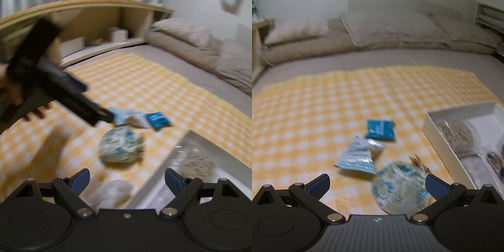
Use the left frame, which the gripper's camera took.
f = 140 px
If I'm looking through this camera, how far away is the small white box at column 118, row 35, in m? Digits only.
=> 0.773
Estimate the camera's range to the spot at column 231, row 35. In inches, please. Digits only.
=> 28.6
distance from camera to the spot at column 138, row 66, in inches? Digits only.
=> 24.2
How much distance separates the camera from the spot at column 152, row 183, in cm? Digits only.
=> 23.7
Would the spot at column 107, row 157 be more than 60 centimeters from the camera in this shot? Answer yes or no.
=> no
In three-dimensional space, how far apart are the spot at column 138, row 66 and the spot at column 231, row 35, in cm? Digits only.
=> 88.3
